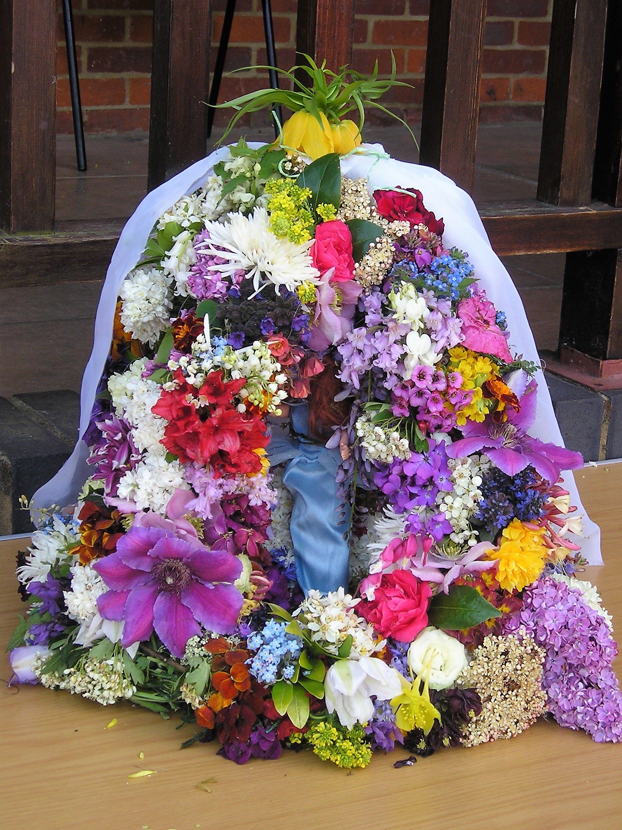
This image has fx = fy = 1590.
At its longest, the magenta clematis flower located at column 169, row 589 measures roughly 0.13 m.
The physical width of the white sheer fabric veil located at column 376, row 178 comes out to 0.43 m.
The estimated length of the white chrysanthemum located at column 259, row 252 is 0.10 m.
